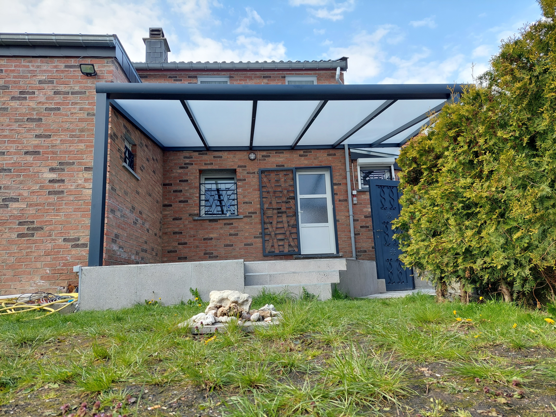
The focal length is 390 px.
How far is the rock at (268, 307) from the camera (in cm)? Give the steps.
Edges: (258, 310), (276, 310)
Real size ≈ 11.5 cm
Size in pixels = 276 - 258 = 18 px
Distance = focal length × real size / size in pixels = 390 × 11.5 / 18 = 249.2 cm
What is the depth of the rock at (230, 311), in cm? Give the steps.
Edges: (217, 310), (243, 310)
Real size ≈ 15.1 cm
Size in pixels = 243 - 217 = 26 px
Distance = focal length × real size / size in pixels = 390 × 15.1 / 26 = 226.5 cm
